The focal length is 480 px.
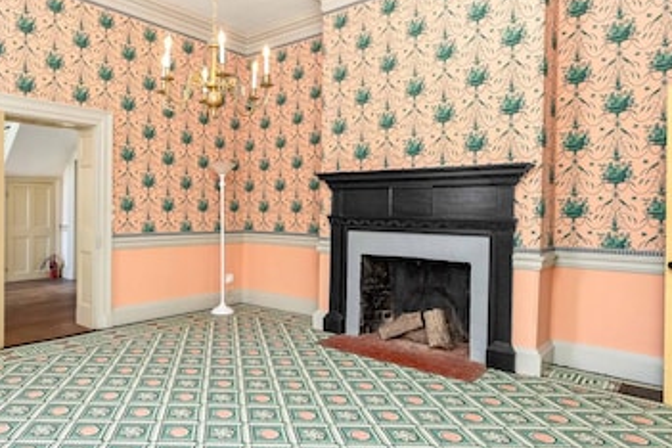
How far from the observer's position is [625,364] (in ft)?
13.4

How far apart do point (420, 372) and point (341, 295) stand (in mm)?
1243

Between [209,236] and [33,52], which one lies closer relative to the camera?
[33,52]

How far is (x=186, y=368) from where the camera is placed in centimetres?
355

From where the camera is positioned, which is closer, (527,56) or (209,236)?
(527,56)

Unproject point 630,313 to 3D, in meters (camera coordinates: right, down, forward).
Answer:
(2.14, 0.66, 4.12)

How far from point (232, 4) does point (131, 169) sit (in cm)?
215

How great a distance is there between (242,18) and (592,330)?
4689mm

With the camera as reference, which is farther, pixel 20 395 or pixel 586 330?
pixel 586 330

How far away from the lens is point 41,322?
472 centimetres

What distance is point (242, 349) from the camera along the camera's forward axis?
13.6 feet

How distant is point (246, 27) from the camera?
584 centimetres

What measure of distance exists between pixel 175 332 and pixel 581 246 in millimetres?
3648

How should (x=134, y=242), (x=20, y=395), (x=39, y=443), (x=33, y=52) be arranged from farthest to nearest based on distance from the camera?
(x=134, y=242), (x=33, y=52), (x=20, y=395), (x=39, y=443)

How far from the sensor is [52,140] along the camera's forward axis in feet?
24.9

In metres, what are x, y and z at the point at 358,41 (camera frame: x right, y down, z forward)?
(0.17, -1.82, 4.84)

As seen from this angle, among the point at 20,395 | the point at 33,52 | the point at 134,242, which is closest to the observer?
the point at 20,395

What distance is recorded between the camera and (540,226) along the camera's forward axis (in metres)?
4.04

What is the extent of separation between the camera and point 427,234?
14.5ft

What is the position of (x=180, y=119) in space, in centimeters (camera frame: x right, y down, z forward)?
(-183, -122, 530)

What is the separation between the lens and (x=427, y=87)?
4488mm

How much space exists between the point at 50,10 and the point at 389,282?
13.8ft

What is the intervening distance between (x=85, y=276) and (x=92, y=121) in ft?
5.39
